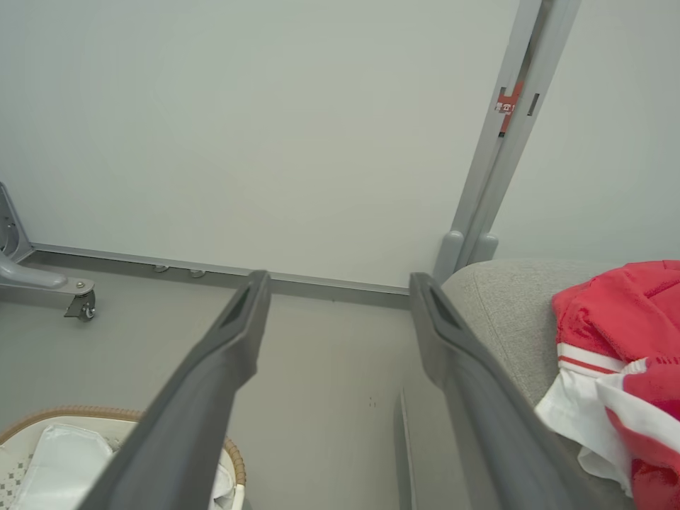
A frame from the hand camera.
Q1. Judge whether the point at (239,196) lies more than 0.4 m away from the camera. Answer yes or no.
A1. yes

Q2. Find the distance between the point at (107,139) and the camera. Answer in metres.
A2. 0.626 m.

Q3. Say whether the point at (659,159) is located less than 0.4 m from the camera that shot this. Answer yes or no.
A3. no

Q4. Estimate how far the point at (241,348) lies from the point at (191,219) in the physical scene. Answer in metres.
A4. It's about 0.698 m.

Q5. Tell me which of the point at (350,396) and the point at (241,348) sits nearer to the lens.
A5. The point at (241,348) is the nearer one.

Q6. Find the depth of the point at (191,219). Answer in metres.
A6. Estimated at 0.711 m.

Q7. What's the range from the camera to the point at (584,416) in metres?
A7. Roughly 0.230 m from the viewpoint.

